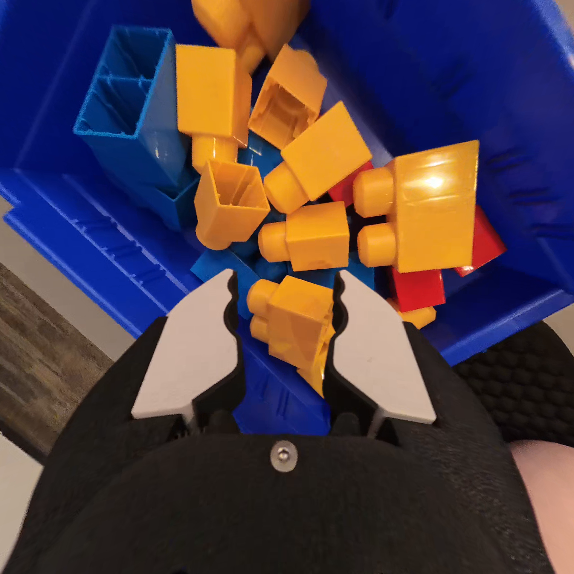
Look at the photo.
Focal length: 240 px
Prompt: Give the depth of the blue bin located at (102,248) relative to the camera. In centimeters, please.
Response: 15.3 centimeters

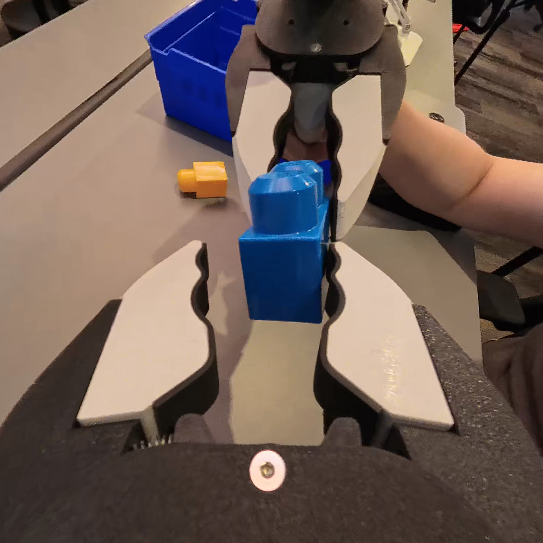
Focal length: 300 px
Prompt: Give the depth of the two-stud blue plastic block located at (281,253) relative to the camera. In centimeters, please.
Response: 11.2 centimeters

